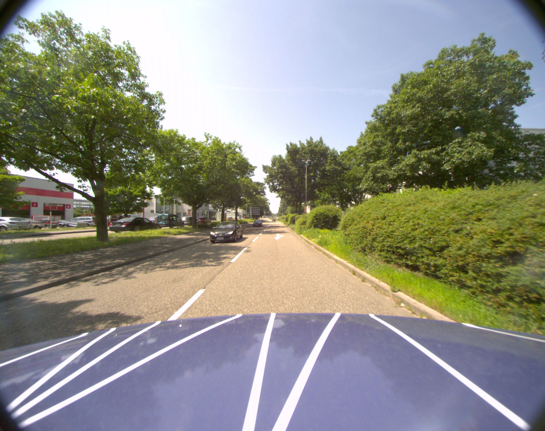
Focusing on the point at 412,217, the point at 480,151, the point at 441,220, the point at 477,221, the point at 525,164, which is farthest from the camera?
the point at 525,164

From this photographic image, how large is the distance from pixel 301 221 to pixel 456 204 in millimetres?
13140

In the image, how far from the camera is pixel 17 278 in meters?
5.24

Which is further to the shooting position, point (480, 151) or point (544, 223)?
point (480, 151)

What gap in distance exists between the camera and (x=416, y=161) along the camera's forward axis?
1421 centimetres

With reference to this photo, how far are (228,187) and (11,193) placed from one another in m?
18.2

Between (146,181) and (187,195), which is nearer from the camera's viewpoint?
(146,181)

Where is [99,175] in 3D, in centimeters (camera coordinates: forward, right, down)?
(1055, -960, -230)

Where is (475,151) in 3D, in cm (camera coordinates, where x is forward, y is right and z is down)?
(1244, 1314, -428)

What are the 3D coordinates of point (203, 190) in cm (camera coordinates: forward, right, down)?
(1917, -706, -273)

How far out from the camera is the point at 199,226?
76.3 ft

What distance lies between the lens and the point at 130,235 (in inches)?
555

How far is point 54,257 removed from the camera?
7295 mm

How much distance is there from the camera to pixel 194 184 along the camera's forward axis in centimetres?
1921

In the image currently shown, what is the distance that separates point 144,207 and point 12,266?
2816cm

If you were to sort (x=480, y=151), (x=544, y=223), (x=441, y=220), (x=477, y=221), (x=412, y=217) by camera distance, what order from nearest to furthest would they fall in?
(x=544, y=223) → (x=477, y=221) → (x=441, y=220) → (x=412, y=217) → (x=480, y=151)

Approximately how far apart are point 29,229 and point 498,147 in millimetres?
40133

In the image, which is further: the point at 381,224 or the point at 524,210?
the point at 381,224

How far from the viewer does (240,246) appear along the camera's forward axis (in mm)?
11536

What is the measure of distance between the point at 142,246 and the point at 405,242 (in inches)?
472

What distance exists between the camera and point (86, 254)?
8261 mm

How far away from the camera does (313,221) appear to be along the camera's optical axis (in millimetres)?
15348

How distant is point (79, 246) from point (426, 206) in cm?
1423
